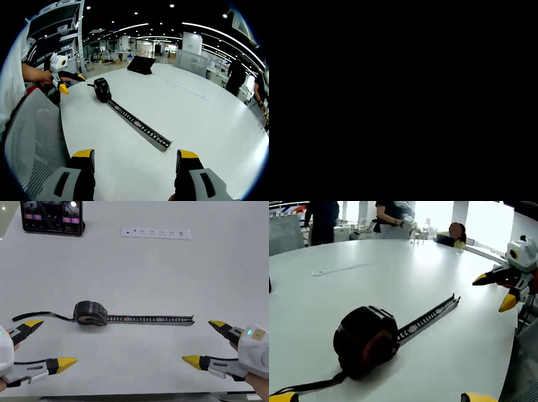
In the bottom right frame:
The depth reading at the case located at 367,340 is 16.7 cm.
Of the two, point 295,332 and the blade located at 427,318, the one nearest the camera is point 295,332.
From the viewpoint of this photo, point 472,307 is 45.2 cm away.
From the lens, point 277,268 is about 55.6 cm away.
